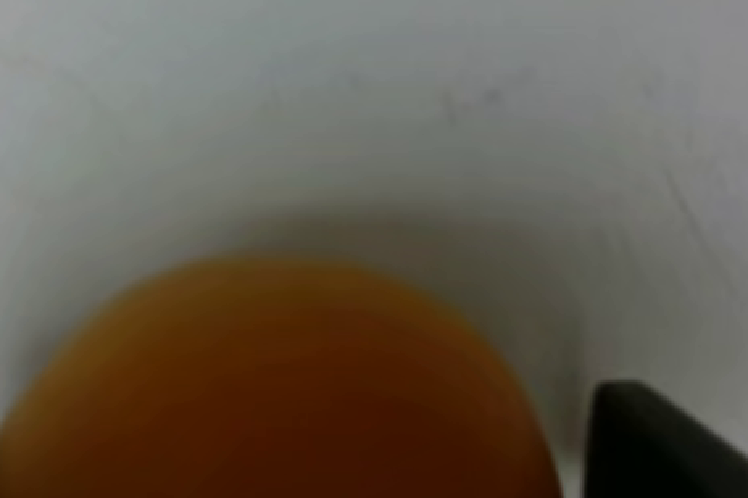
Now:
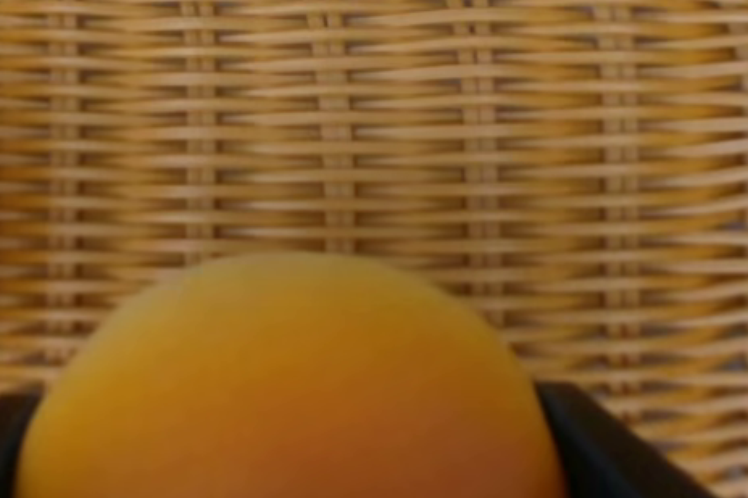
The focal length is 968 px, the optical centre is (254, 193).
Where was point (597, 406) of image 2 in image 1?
on the gripper
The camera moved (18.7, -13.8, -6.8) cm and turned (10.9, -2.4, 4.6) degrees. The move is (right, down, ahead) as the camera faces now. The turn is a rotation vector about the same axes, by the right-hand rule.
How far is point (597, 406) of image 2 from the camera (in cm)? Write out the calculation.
In image 1: it moves with the camera, so can't triangulate
Depth ≈ 11.7 cm
